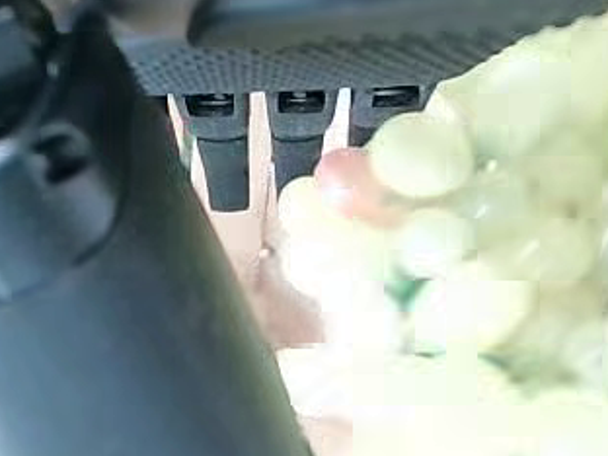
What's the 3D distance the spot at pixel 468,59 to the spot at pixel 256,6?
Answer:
Roughly 0.032 m.
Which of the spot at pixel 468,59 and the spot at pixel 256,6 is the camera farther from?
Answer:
The spot at pixel 468,59.
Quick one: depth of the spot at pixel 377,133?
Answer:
Roughly 0.132 m.
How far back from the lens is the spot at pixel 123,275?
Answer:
Roughly 0.055 m.
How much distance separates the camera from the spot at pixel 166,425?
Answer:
Roughly 0.061 m.
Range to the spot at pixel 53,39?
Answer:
Roughly 0.051 m.
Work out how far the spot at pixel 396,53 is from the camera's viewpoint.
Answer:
Roughly 0.078 m.
